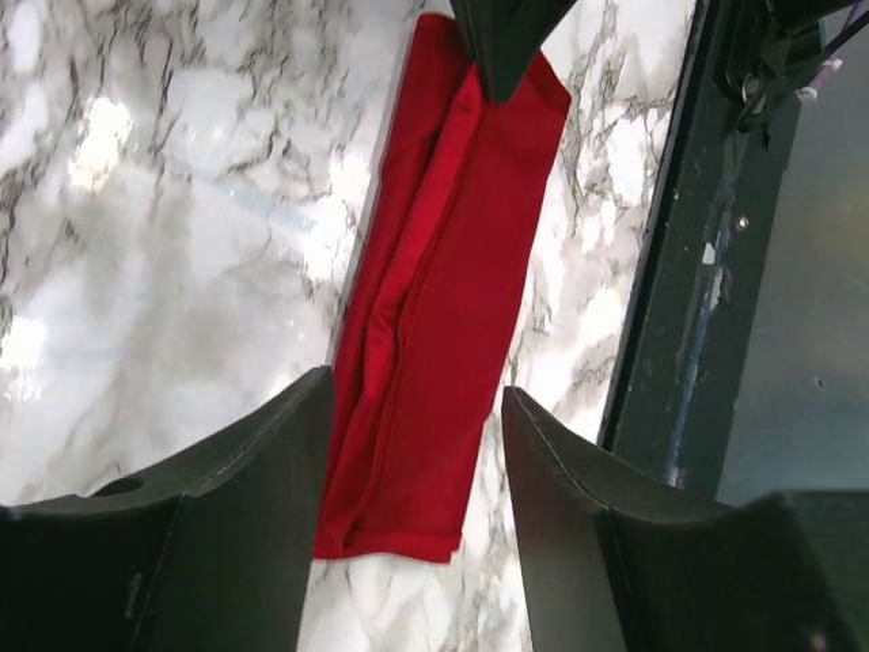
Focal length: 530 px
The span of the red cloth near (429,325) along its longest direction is 207 mm.
